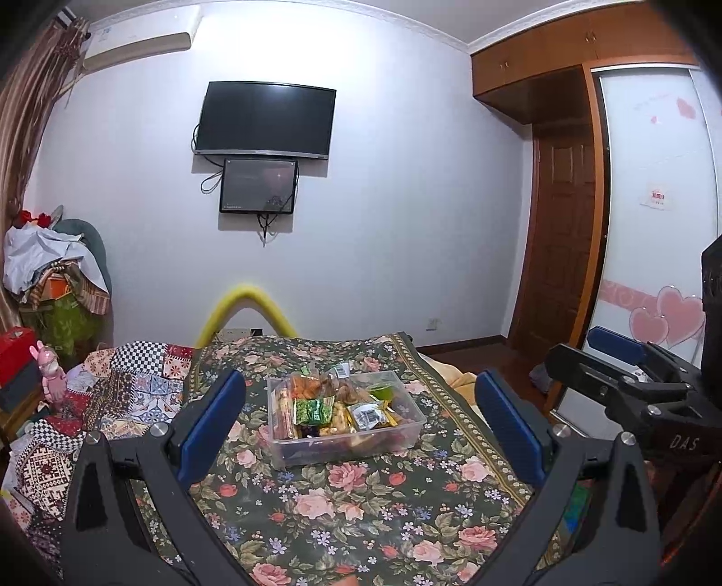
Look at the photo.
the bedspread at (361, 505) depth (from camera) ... 1 ft
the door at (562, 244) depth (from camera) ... 5 ft
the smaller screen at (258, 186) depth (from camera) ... 4 ft
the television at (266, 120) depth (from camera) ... 4 ft
